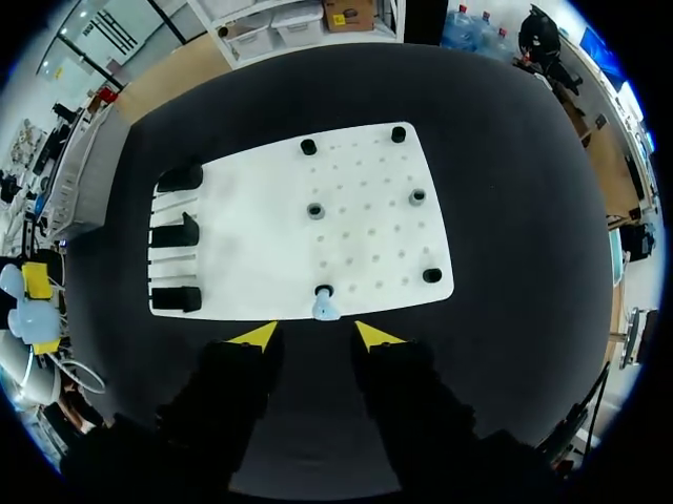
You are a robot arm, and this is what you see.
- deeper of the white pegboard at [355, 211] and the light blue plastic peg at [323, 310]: the white pegboard
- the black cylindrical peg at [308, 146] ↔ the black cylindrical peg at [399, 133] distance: 7.8 cm
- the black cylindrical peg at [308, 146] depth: 17.4 cm
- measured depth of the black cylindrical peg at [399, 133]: 16.4 cm
